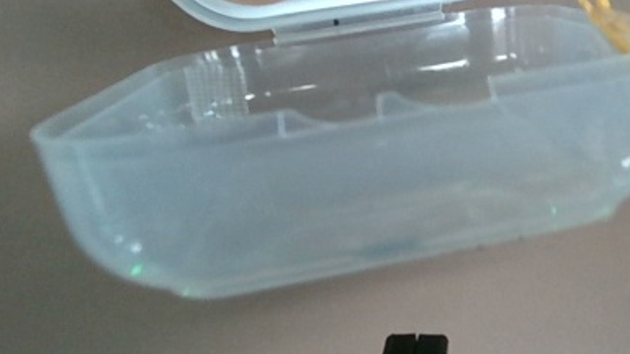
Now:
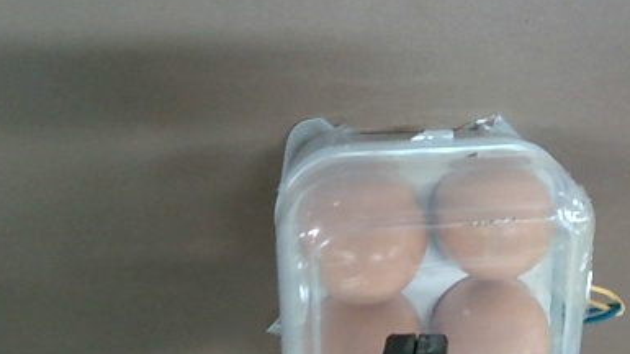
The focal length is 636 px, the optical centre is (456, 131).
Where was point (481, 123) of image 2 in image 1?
out of view
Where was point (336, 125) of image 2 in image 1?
out of view
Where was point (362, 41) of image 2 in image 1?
out of view
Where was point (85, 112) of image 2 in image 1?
out of view
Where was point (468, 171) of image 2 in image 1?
out of view
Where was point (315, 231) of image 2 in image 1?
out of view
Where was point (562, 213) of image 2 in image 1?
out of view
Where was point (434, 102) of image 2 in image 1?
out of view
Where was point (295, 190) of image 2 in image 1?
out of view
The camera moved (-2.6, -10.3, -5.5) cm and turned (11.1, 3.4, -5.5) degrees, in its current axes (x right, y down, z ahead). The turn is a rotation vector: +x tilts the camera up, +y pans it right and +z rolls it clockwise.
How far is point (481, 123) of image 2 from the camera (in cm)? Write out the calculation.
Match in image 1: out of view, so can't triangulate
Depth ≈ 25.2 cm
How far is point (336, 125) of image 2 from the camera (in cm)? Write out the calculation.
Match in image 1: out of view, so can't triangulate
Depth ≈ 23.8 cm
